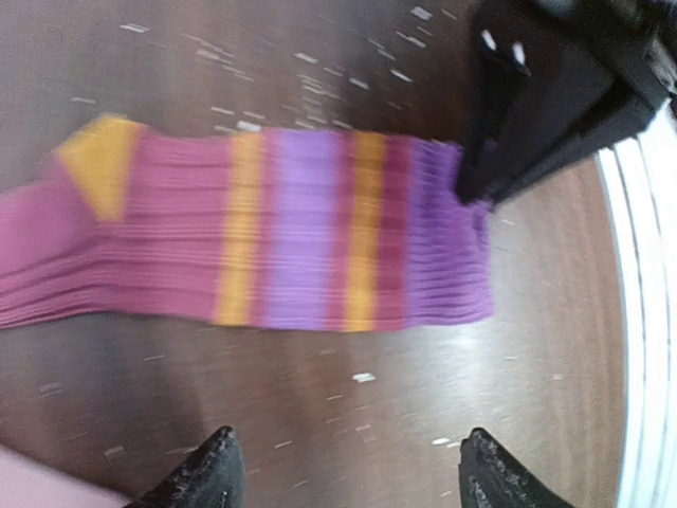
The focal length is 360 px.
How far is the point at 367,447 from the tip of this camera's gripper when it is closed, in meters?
0.063

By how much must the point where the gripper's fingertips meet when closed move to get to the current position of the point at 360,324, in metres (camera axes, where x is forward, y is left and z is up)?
(0.056, -0.004, 0.028)

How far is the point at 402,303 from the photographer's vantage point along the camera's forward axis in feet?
0.492

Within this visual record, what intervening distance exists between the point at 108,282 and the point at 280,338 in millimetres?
85

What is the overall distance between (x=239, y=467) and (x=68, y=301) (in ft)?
0.395

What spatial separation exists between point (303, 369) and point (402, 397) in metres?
0.046

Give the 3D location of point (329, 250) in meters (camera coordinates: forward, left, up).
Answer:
(0.150, 0.008, 0.006)

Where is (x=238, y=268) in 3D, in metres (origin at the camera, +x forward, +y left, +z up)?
(0.145, 0.046, -0.001)

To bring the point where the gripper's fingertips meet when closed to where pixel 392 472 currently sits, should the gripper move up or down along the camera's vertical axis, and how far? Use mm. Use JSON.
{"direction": "down", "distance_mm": 45}

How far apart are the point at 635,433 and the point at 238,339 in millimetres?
248

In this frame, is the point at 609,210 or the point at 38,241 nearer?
the point at 38,241

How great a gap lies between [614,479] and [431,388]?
0.536 feet

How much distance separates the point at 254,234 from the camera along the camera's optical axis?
146 mm

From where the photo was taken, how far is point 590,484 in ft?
0.521

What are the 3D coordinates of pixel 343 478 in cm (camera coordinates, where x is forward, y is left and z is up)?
(14.7, 0.2, -10.0)

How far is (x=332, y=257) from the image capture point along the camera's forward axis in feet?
0.491

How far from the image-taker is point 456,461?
0.152m

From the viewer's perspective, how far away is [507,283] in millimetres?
158

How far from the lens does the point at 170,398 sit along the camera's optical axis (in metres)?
0.141

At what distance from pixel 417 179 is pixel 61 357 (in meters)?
0.195

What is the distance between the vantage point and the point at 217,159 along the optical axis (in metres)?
0.147

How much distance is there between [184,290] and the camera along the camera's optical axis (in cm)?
14.3

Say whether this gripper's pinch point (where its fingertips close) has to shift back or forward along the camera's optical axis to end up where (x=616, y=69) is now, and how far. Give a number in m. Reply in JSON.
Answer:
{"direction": "back", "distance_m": 0.023}
